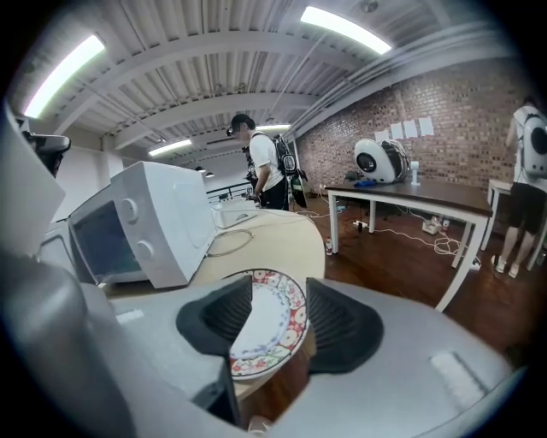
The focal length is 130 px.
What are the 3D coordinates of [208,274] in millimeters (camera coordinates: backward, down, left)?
(-247, 125, 147)

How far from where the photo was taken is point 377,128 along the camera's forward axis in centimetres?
173.5

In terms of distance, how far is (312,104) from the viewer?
8.121ft

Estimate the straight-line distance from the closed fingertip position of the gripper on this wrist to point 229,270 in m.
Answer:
0.184

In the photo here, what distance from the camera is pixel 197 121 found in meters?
2.540

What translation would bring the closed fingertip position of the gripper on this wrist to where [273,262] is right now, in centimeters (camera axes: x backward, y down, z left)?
(-15.4, 4.2, 0.0)

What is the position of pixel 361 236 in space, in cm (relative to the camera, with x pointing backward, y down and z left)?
(-143.4, 25.0, -105.3)

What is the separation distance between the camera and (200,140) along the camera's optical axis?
3.417 metres

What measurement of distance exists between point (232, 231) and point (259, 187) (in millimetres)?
745

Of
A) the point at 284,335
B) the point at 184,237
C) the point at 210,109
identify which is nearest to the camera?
the point at 284,335

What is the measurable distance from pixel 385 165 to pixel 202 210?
3.627 ft

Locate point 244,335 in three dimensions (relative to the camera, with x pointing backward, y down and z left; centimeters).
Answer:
(-12.0, 14.3, 3.9)

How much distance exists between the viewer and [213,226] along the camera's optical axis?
1.338 ft

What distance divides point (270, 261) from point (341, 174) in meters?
3.340

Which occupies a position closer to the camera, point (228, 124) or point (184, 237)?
point (184, 237)

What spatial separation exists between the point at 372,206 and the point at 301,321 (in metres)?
1.661

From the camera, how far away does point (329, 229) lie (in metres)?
1.872

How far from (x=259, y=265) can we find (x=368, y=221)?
2.087 metres

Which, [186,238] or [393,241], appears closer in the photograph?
[186,238]

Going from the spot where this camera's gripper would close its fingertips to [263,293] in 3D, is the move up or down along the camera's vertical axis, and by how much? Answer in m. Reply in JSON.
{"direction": "down", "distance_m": 0.066}

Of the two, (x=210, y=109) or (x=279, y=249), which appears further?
(x=210, y=109)

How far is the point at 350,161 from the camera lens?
2.569 metres

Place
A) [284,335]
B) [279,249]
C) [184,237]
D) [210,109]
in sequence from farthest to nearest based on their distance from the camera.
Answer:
[210,109], [279,249], [184,237], [284,335]

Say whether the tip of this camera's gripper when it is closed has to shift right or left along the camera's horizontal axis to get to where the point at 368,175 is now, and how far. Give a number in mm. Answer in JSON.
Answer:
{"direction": "right", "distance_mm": 724}

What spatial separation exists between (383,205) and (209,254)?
9.314 ft

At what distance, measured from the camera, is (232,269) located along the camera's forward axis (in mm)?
258

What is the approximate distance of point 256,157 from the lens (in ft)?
3.347
